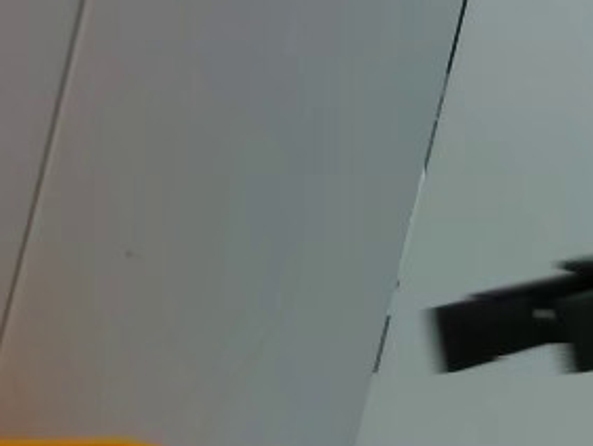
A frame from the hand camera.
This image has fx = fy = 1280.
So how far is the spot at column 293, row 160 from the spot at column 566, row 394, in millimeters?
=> About 260 mm.
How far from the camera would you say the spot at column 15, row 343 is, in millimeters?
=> About 600 mm.
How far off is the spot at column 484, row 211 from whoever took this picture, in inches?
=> About 35.9 in.
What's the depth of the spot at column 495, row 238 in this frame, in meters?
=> About 0.906 m.
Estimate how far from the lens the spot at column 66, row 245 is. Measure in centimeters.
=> About 61.5 cm.
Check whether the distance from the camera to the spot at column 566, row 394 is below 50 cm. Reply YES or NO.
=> NO.
